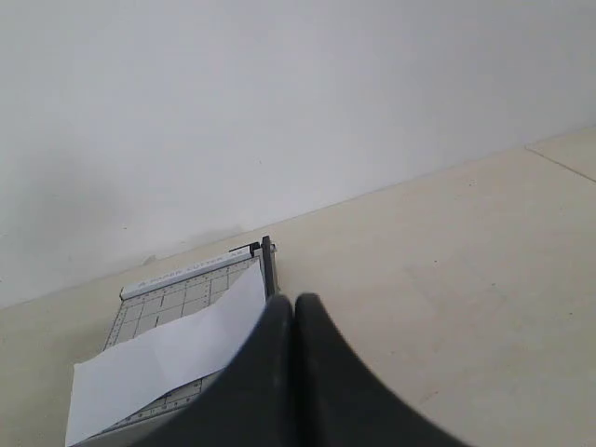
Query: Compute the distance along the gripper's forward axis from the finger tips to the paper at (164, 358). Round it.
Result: 25 centimetres
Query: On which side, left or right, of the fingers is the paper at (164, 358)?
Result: left
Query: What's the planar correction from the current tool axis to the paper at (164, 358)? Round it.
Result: left 12 centimetres and down 21 centimetres
